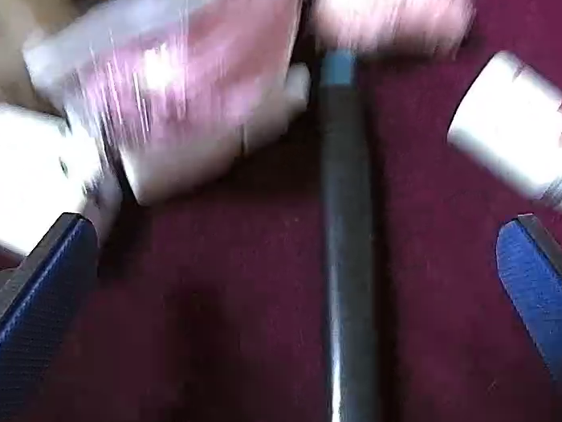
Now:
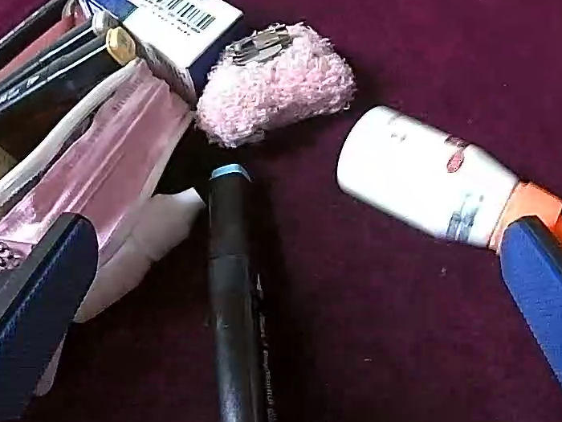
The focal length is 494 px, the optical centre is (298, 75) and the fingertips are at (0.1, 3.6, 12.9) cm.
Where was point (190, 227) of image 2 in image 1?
[289, 125]
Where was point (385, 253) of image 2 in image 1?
[488, 192]
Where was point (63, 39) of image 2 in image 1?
out of view
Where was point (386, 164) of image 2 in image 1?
[505, 115]
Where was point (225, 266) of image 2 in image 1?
[340, 170]
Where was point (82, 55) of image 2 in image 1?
out of view
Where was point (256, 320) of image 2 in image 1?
[368, 233]
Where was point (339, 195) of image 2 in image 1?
[451, 130]
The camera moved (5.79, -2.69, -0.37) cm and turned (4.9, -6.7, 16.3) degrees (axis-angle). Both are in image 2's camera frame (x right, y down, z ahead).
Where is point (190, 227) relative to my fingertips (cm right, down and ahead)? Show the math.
Same point in image 1: (289, 125)
Lens distortion: small
With the camera's turn undone = (289, 125) rotated by (-4.9, 6.7, -16.3) degrees = (367, 160)
Shift in x = 367 - 190 = 177 px
Pixels from centre = 367 - 298 = 69 px
Depth = (focal length * move right - pixels from centre * move ahead) / shift = (494 * 5.79 - 69 * (-0.37)) / 177 = (2860.26 - (-25.53)) / 177 = 2885.79 / 177 = 16.3 cm
Right of the camera ~ -3.7 cm
Down from the camera ~ 5.3 cm
Offset = (right, down, depth) - fingertips = (-3.7, 5.3, 16.3) - (0.1, 3.6, 12.9) = (-3.8, 1.7, 3.4) cm
Is that point where the fingertips would close? no
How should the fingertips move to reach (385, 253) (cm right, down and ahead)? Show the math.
Same point in image 1: (488, 192)
Lens distortion: large, but it mostly cancels out here
With the camera's turn undone = (488, 192) rotated by (-4.9, 6.7, -16.3) degrees = (596, 173)
Shift in x = 596 - 385 = 211 px
Pixels from centre = 596 - 298 = 298 px
Depth = (focal length * move right - pixels from centre * move ahead) / shift = (494 * 5.79 - 298 * (-0.37)) / 211 = (2860.26 - (-110.26)) / 211 = 2970.52 / 211 = 14.1 cm
Right of the camera ~ 2.6 cm
Down from the camera ~ 5.4 cm
Offset = (right, down, depth) - fingertips = (2.6, 5.4, 14.1) - (0.1, 3.6, 12.9) = (2.5, 1.8, 1.2) cm
Is that point where the fingertips would close? no
